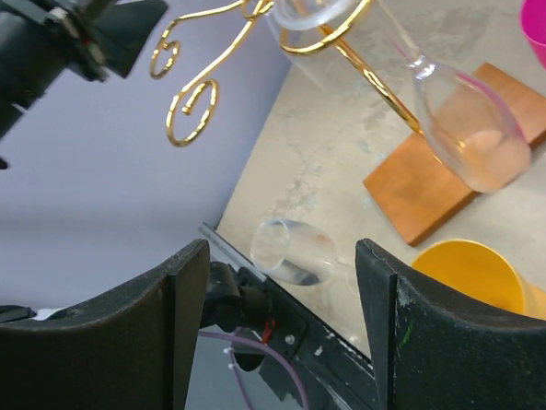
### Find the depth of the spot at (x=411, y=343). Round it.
3 in

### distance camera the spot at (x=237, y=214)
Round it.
30 in

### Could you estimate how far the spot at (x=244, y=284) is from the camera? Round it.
26 in

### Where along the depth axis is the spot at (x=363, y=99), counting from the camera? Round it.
23 in

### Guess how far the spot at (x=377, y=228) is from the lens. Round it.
19 in

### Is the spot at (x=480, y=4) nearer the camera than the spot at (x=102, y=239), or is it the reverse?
the spot at (x=480, y=4)

